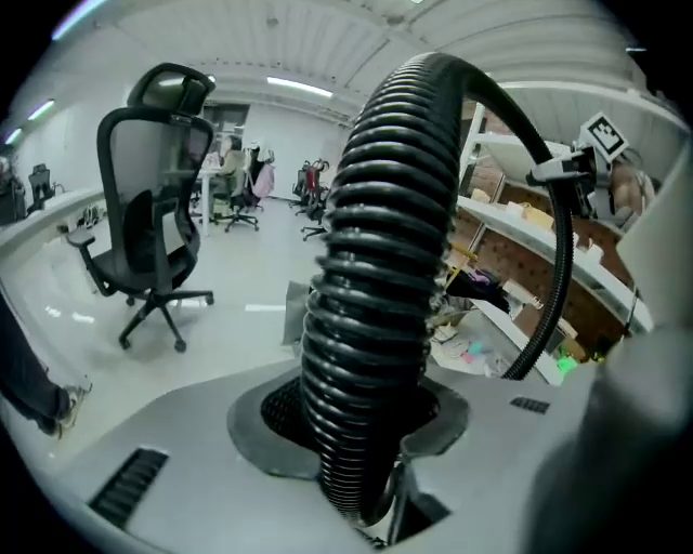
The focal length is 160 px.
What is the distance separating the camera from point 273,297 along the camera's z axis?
118.2 centimetres

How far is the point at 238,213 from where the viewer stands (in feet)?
6.678

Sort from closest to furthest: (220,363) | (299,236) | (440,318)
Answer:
(220,363) → (440,318) → (299,236)

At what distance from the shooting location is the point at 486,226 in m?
1.124

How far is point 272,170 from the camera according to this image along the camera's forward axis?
1.818 metres

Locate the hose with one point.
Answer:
(380, 271)

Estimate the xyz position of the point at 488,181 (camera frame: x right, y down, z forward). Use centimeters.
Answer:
(130.0, -88.4, 110.7)

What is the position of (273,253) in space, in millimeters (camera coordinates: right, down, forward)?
(-835, -255, 1730)

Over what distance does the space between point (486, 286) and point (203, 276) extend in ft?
6.752

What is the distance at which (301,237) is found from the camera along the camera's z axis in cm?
237.7

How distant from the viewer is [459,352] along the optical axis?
89.2cm

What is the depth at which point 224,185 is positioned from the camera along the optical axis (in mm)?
1638

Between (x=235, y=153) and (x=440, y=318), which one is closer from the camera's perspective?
(x=440, y=318)

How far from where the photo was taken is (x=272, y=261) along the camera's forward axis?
1602mm

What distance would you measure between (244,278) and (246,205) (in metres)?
1.278

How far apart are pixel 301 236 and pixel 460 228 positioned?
208.4 cm

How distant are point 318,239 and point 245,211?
1.729 m

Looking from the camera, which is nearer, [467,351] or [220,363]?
[220,363]
